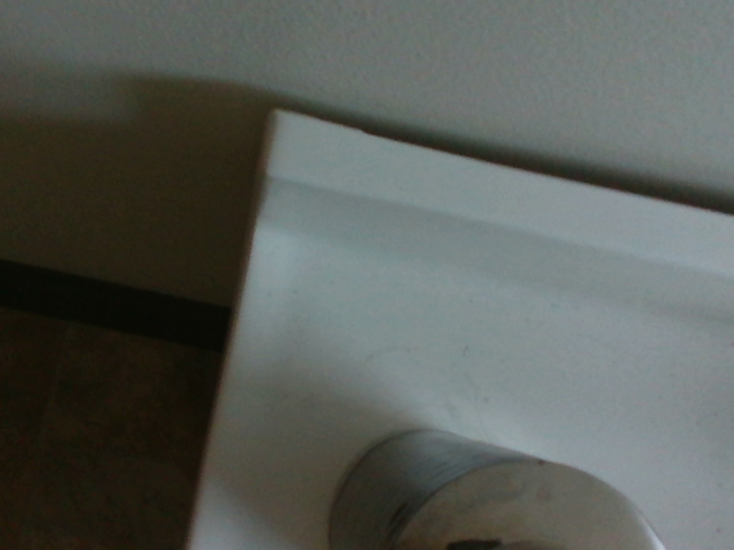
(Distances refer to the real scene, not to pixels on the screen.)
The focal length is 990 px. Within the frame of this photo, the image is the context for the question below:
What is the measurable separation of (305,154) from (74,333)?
0.956m

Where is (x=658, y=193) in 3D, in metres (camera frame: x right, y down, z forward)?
(0.092, -0.026, 0.319)

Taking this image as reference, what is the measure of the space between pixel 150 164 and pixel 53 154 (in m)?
0.055

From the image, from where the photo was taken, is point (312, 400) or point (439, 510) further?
point (312, 400)

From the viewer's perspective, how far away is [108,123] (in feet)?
1.218

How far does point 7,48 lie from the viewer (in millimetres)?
312

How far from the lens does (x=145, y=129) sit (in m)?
0.370

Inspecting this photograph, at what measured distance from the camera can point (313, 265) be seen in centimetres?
34.3

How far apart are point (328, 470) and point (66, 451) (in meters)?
0.901

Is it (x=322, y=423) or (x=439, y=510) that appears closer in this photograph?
(x=439, y=510)

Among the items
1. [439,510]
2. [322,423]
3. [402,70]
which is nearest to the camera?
[439,510]

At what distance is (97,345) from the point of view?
3.867ft

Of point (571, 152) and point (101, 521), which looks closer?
point (571, 152)

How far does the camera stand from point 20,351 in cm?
116.6

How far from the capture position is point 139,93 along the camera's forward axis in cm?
32.8

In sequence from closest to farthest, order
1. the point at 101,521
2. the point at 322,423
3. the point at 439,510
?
the point at 439,510 < the point at 322,423 < the point at 101,521

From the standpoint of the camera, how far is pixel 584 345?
352 mm

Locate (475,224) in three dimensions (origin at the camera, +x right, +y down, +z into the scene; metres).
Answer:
(0.033, -0.015, 0.300)

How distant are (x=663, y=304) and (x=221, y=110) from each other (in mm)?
166

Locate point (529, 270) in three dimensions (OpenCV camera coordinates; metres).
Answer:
(0.055, -0.002, 0.335)

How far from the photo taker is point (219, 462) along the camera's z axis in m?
0.334

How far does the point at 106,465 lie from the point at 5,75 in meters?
0.893

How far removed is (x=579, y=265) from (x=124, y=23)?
0.158m
